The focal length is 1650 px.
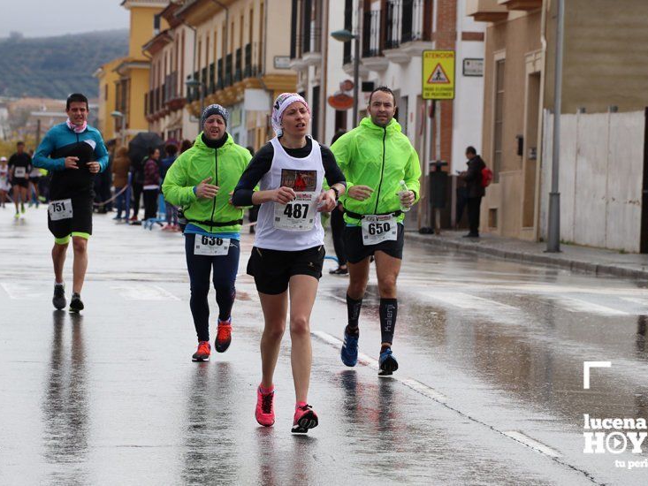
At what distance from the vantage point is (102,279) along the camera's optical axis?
727 inches

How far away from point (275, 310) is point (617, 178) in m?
19.2

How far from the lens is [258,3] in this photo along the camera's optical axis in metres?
58.5

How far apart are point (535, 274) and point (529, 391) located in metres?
11.8

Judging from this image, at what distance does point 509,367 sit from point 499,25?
79.2 feet

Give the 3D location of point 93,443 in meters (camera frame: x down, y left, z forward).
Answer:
(0.96, 1.11, 7.89)

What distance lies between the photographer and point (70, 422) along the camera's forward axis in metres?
8.48

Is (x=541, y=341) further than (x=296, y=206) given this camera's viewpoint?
Yes

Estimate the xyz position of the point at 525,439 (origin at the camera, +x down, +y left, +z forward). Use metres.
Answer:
(0.98, -1.00, 8.20)

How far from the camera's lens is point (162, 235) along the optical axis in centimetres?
3206

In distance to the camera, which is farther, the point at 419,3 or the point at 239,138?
the point at 239,138

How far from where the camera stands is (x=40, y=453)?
7.59 meters

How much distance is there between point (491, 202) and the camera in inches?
1346

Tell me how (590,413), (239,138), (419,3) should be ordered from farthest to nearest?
(239,138) > (419,3) > (590,413)

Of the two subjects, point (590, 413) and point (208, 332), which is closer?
point (590, 413)

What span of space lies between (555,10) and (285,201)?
21784mm

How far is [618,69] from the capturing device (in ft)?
100

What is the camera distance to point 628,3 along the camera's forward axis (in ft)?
100

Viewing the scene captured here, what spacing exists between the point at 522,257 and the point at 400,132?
591 inches

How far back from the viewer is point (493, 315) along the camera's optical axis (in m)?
15.0

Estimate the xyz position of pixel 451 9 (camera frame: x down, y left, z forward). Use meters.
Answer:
(-5.22, -2.84, 36.75)

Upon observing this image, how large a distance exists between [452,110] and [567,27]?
7.19 meters

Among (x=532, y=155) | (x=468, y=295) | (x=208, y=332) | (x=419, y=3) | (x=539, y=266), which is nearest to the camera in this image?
(x=208, y=332)
